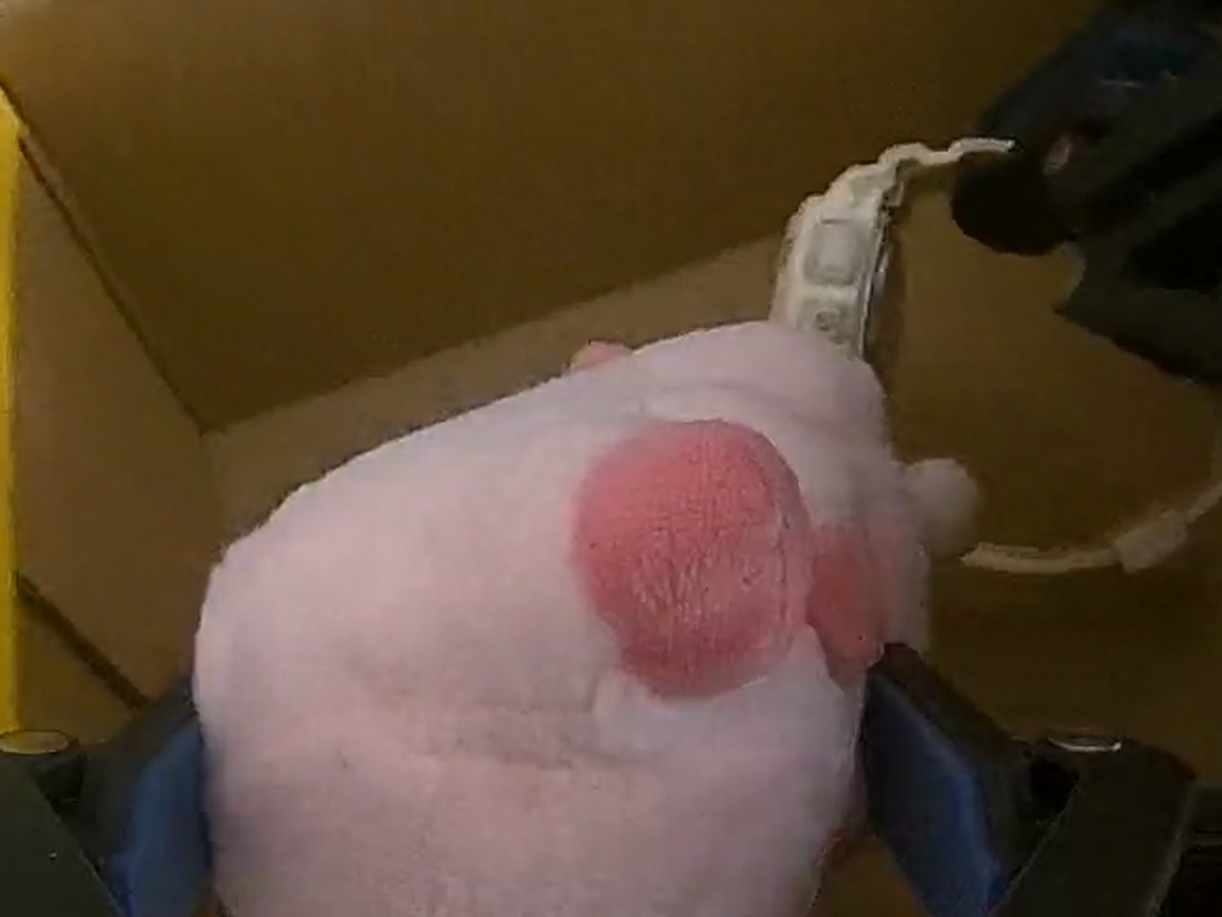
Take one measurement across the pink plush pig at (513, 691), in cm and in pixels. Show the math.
True size ≈ 6.0 cm
Edge pixels: (193, 691), (864, 691)
Size in the image = 864 - 193 = 671 px
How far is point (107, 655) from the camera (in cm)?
19.5
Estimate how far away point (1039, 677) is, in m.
0.23
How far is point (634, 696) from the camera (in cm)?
10.7
